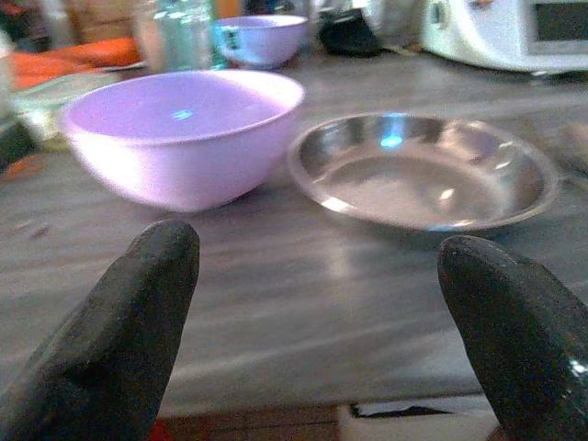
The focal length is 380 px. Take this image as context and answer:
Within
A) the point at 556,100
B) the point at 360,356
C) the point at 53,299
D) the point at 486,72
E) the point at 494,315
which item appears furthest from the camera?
the point at 486,72

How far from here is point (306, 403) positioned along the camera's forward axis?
13.4 centimetres

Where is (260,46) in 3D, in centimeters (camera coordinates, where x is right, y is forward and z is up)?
(-5.5, 53.9, 25.4)

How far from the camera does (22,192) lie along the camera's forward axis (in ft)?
0.834

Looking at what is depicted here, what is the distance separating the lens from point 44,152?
1.015ft

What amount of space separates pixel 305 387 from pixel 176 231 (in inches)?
3.21

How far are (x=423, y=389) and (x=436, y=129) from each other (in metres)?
0.203

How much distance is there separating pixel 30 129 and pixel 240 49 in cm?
31.4

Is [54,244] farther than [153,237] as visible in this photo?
Yes

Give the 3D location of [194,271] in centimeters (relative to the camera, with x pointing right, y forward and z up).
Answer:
(-2.7, 9.6, -1.3)

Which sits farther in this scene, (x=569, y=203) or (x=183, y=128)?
(x=183, y=128)

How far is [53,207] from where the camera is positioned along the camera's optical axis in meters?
0.237

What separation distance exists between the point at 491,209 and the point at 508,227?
0.028m

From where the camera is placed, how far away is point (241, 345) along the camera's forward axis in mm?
151

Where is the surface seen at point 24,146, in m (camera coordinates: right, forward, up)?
(-0.232, 0.313, 0.064)

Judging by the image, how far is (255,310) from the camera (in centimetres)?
16.4

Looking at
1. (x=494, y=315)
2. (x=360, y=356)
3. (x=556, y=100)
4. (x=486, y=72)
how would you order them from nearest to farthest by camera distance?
(x=494, y=315), (x=360, y=356), (x=556, y=100), (x=486, y=72)

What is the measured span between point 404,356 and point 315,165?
14.5cm

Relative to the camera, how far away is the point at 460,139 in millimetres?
269

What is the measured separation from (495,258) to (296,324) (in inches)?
3.73

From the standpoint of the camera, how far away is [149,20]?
0.420m

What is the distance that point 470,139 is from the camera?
0.870ft

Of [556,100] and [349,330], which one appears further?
[556,100]
